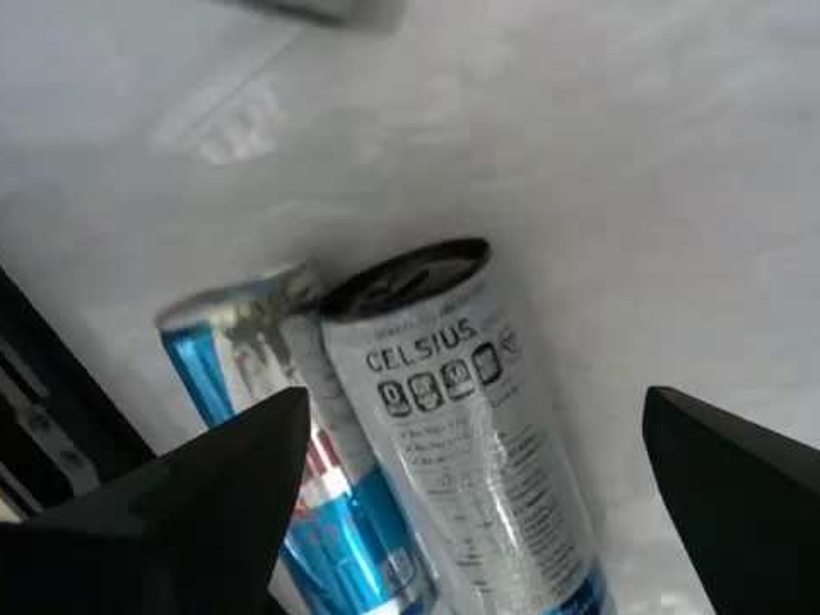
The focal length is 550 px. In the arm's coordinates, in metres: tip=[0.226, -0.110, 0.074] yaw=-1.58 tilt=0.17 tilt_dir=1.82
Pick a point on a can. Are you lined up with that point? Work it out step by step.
Can: pixel (427, 349)
Spot straight below the gripper: (482, 336)
Offset right in the image: about -0.013 m
Offset up in the image: about -0.002 m
Image right, in the arm's axes = (cos(yaw), sin(yaw)) = (cos(-1.58), sin(-1.58)) = (-0.009, -1.000)
Image up, in the arm's axes = (-sin(yaw), cos(yaw)) = (1.000, -0.009)
Move = offset right * image right + offset up * image up = -0.013 * (-0.009, -1.000) + (-0.002) * (1.000, -0.009) = (-0.002, 0.013) m
Target = tip + move = (0.226, -0.110) + (-0.002, 0.013) = (0.224, -0.097) m
Length of the move = sqrt((-0.002)^2 + 0.013^2) = 0.013 m
Lined up (within 0.02 m)? 0.013 < 0.02, so yes
